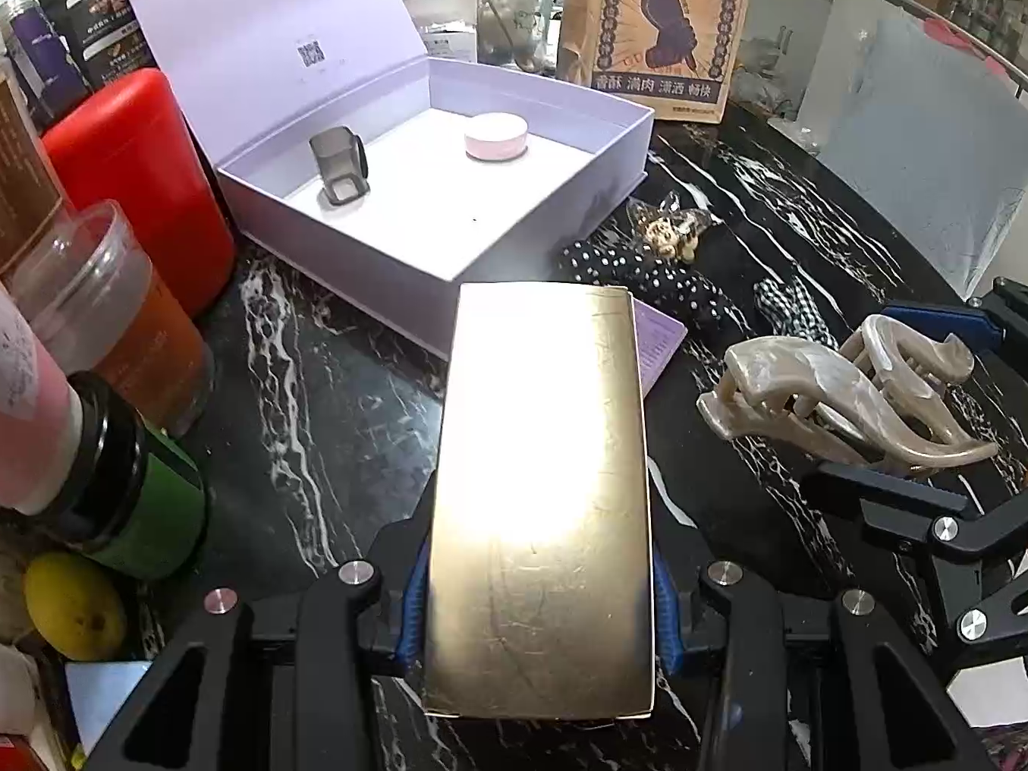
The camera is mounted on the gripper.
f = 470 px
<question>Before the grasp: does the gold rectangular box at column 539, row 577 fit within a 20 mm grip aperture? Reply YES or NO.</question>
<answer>NO</answer>
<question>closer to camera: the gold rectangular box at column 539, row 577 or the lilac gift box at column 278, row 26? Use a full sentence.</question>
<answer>Between the lilac gift box at column 278, row 26 and the gold rectangular box at column 539, row 577, the nearer to the camera turns out to be the gold rectangular box.</answer>
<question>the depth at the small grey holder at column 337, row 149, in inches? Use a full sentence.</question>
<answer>The small grey holder at column 337, row 149 is at a depth of 10.7 in.</answer>
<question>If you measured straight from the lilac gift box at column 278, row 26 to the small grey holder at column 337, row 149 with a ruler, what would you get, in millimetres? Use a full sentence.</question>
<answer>The lilac gift box at column 278, row 26 and the small grey holder at column 337, row 149 are 129 mm apart.</answer>
